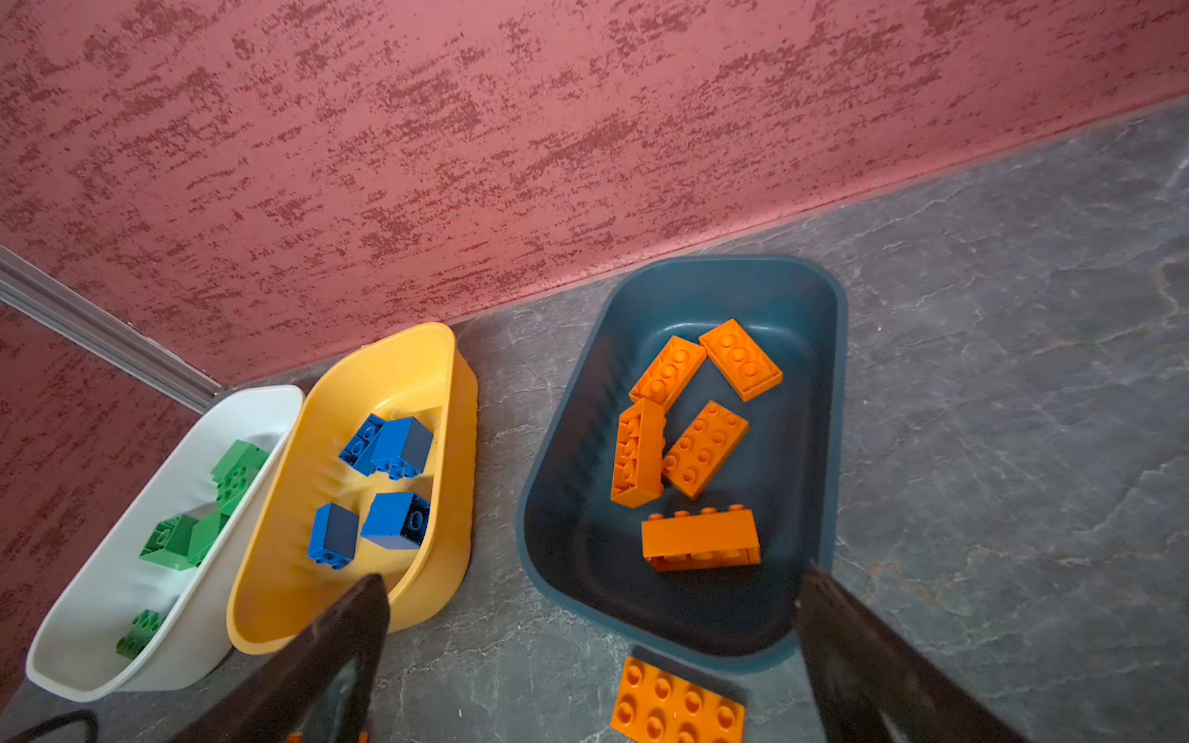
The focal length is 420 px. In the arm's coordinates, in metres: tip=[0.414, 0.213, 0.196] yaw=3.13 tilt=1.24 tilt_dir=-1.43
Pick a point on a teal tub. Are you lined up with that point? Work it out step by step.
Teal tub: pixel (720, 282)
Going straight down, the gripper lands at: (715, 691)
Offset right in the picture ≈ 0.060 m
Offset up in the picture ≈ 0.236 m
Picture right, in the arm's axes = (cos(yaw), sin(yaw)) = (cos(3.13), sin(3.13)) = (-1.000, 0.012)
Picture up, in the arm's axes = (-sin(yaw), cos(yaw)) = (-0.012, -1.000)
Move = offset right × picture right + offset up × picture up = 0.060 × (-1.000, 0.012) + 0.236 × (-0.012, -1.000) = (-0.063, -0.235) m
Target = tip + move = (0.414, 0.213) + (-0.063, -0.235) = (0.351, -0.022) m
Length of the move = √((-0.063)² + (-0.235)²) = 0.243 m
Lined up (within 0.02 m)? 0.243 ≥ 0.02, so no
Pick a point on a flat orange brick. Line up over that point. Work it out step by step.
Flat orange brick: pixel (679, 704)
Going straight down, the gripper lands at: (715, 691)
Offset right in the picture ≈ -0.020 m
Offset up in the picture ≈ -0.004 m
Picture right, in the arm's axes = (cos(yaw), sin(yaw)) = (cos(3.13), sin(3.13)) = (-1.000, 0.012)
Picture up, in the arm's axes = (-sin(yaw), cos(yaw)) = (-0.012, -1.000)
Move = offset right × picture right + offset up × picture up = -0.020 × (-1.000, 0.012) + (-0.004) × (-0.012, -1.000) = (0.020, 0.004) m
Target = tip + move = (0.414, 0.213) + (0.020, 0.004) = (0.434, 0.217) m
Length of the move = √(0.020² + 0.004²) = 0.02040 m
Lined up before moving (within 0.02 m)? 0.02040 ≥ 0.02, so no
